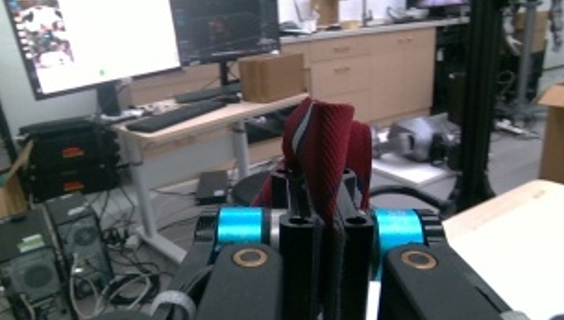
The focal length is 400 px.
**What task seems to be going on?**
Gripping and lifting cloth

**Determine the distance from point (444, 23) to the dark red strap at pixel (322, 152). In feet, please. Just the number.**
12.7

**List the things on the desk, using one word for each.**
Monitors, keyboard, box

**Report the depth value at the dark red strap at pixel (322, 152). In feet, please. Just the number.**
0.3

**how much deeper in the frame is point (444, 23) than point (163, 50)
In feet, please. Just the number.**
6.0

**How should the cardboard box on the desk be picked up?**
Grip it by opposite sides

